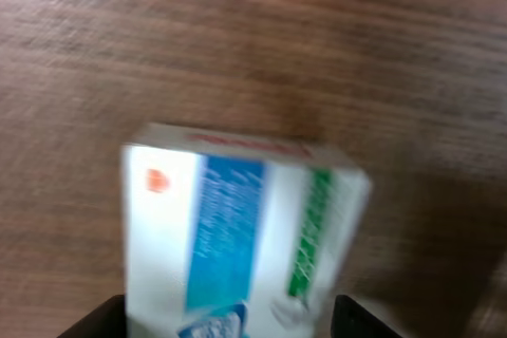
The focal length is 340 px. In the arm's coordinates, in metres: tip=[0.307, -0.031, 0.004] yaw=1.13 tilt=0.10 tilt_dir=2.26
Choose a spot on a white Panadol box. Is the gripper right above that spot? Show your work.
White Panadol box: pixel (246, 204)
Going straight down, the gripper lands at: (232, 311)
Gap right in the image ≈ 0.003 m
Gap up in the image ≈ 0.039 m
Image right, in the arm's axes = (cos(yaw), sin(yaw)) = (cos(1.13), sin(1.13)) = (0.427, 0.904)
Image up, in the arm's axes = (-sin(yaw), cos(yaw)) = (-0.904, 0.427)
Move = gap right × image right + gap up × image up = 0.003 × (0.427, 0.904) + 0.039 × (-0.904, 0.427) = (-0.034, 0.019) m
Goal = tip + move = (0.307, -0.031) + (-0.034, 0.019) = (0.273, -0.012) m
Distance to move = √((-0.034)² + 0.019²) = 0.039 m
Lined up (within 0.02 m)? 0.039 ≥ 0.02, so no
